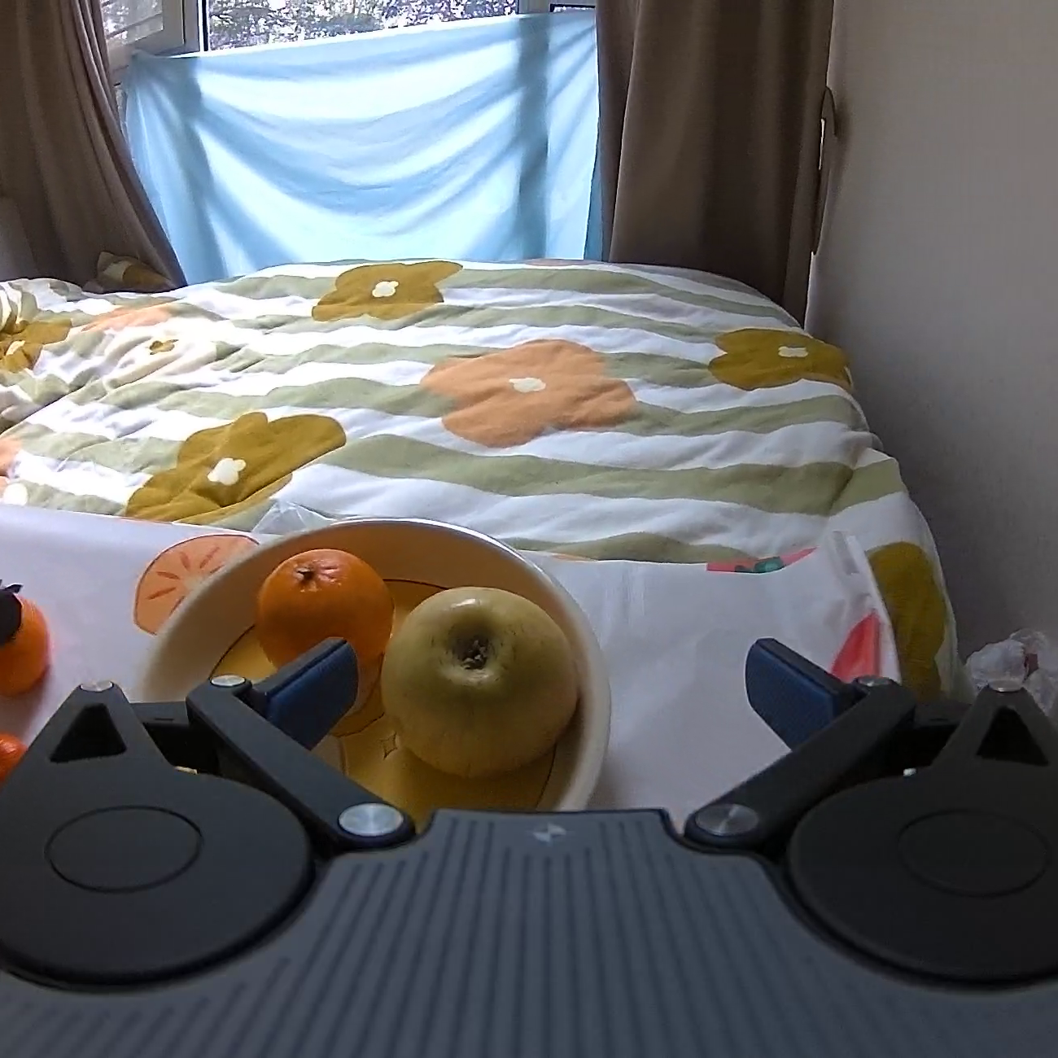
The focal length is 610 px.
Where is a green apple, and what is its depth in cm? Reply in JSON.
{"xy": [478, 677], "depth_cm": 19.4}
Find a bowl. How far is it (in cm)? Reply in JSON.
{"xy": [206, 637], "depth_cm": 25.0}
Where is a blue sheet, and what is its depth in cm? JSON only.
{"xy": [450, 137], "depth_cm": 128.6}
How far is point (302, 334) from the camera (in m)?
0.99
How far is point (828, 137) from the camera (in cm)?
100.8
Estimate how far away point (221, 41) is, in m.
1.07
